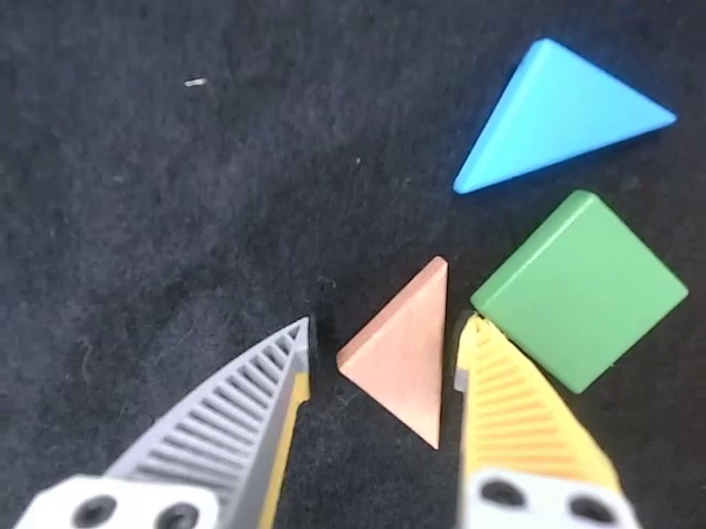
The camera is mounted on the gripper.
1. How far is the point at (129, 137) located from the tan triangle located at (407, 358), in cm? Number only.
8.2
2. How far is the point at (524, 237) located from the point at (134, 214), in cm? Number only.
9.3
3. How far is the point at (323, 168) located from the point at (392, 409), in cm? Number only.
6.1
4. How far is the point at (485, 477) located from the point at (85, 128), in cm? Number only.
10.6
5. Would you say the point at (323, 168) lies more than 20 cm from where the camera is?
No.
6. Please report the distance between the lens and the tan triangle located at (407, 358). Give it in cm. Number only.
12.0
